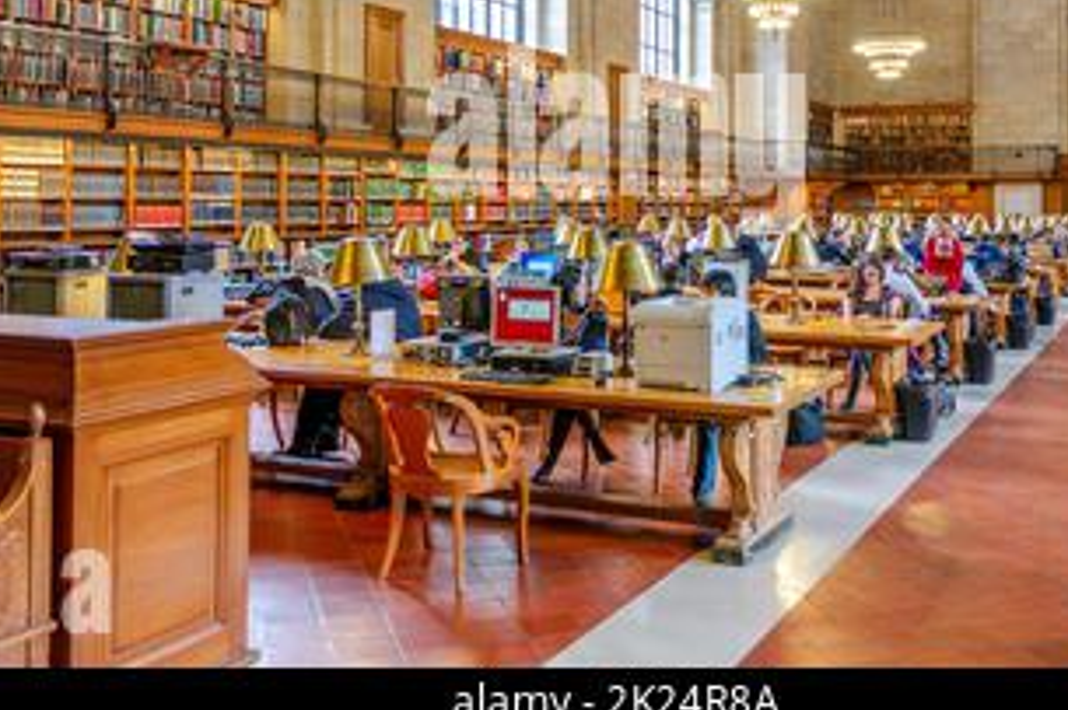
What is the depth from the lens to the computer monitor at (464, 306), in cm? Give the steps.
Edge pixels: (464, 274), (464, 331)
Physical size parallel to the image plane ≈ 29.4 cm
Size in the image = 331 - 274 = 57 px
Focal length ≈ 1210 px
Depth = focal length × physical size / size in the image = 1210 × 29.4 / 57 = 624.1 cm
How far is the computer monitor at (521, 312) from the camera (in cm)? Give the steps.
Edge pixels: (490, 316), (560, 316)
Physical size parallel to the image plane ≈ 30.8 cm
Size in the image = 560 - 490 = 70 px
Depth = focal length × physical size / size in the image = 1210 × 30.8 / 70 = 532.4 cm
